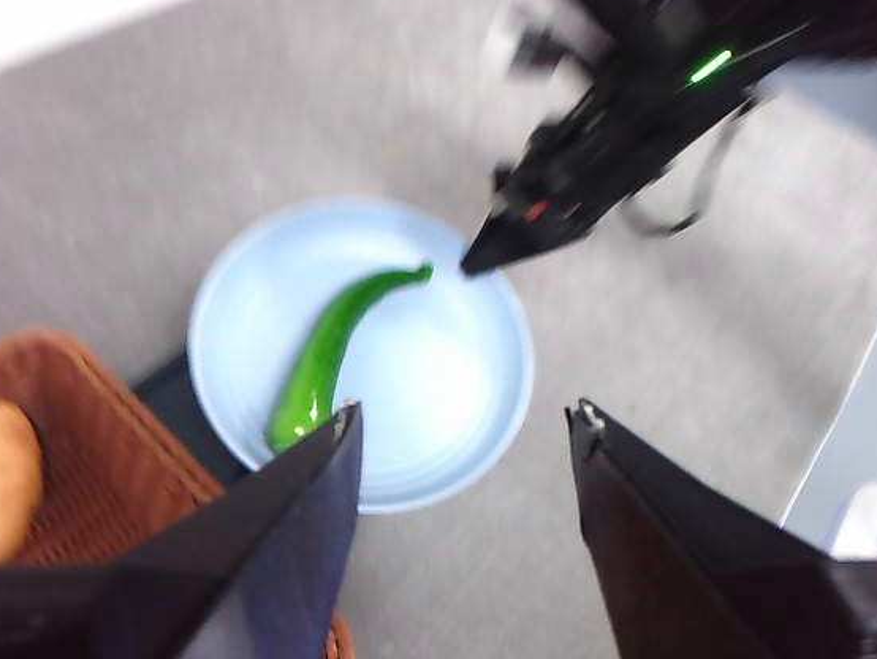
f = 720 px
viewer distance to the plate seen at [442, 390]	0.523 metres
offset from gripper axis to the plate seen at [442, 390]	left by 0.020 metres; down by 0.187 metres
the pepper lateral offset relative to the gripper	left by 0.092 metres
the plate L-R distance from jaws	left by 0.020 metres
